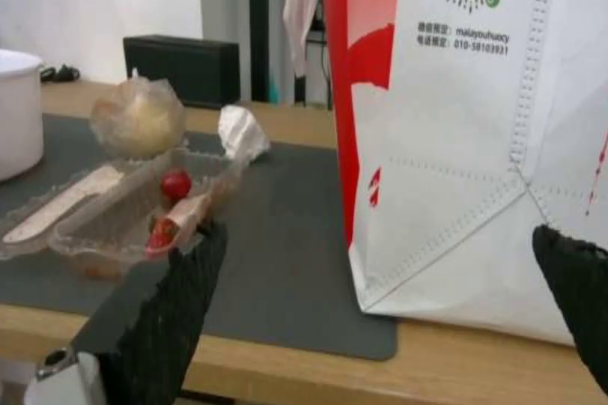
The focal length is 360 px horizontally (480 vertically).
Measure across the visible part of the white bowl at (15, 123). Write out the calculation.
Actual size ≈ 15.8 cm
Edges: (15, 52), (15, 174)
Apparent size = 174 − 52 = 122 px
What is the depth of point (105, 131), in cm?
47.7
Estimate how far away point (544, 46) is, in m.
0.226
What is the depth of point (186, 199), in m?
0.389
